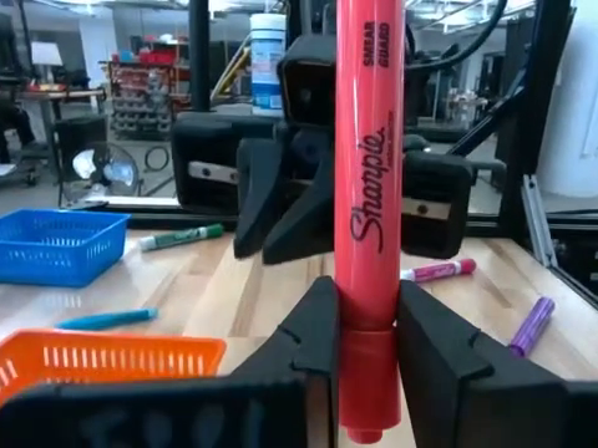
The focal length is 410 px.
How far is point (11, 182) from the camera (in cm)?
351.5
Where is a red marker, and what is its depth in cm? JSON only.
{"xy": [368, 212], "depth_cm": 9.5}
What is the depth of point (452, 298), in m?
0.471
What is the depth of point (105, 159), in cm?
306.8
